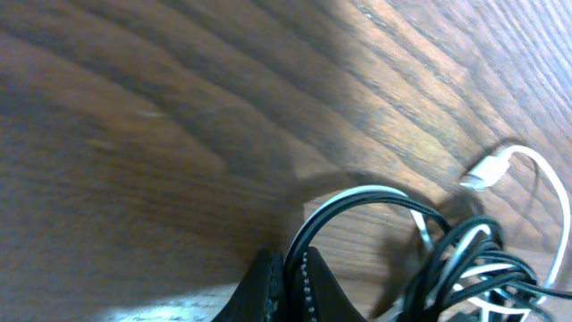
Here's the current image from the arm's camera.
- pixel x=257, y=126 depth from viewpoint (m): 0.09
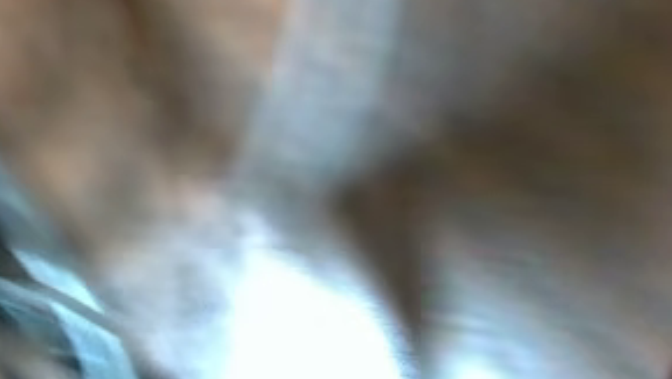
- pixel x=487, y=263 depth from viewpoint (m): 0.11
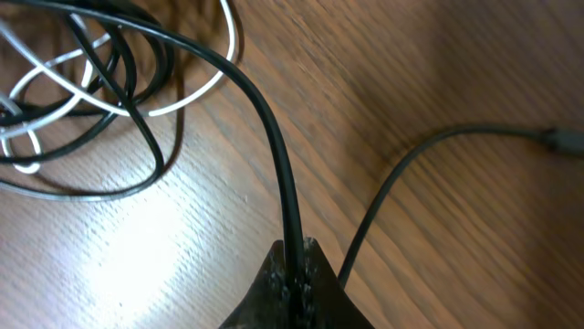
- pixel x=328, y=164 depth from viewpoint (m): 0.18
